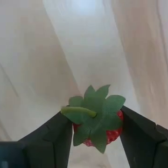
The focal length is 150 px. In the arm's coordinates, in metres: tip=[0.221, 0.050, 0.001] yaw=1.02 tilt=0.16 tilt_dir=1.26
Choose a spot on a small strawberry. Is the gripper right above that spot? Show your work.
Small strawberry: at (95, 122)
Spot straight below the gripper: (95, 111)
Error right in the picture ≈ -0.006 m
Error up in the picture ≈ 0.004 m
Picture right, in the arm's axes = (cos(yaw), sin(yaw)) = (cos(1.02), sin(1.02)) = (0.523, 0.852)
Picture up, in the arm's axes = (-sin(yaw), cos(yaw)) = (-0.852, 0.523)
Move = error right · picture right + error up · picture up = -0.006 · (0.523, 0.852) + 0.004 · (-0.852, 0.523) = (-0.007, -0.003) m
Target = tip + move = (0.221, 0.050) + (-0.007, -0.003) = (0.214, 0.047) m
Length of the move = √((-0.007)² + (-0.003)²) = 0.008 m
Lined up (within 0.02 m)? 0.008 < 0.02, so yes
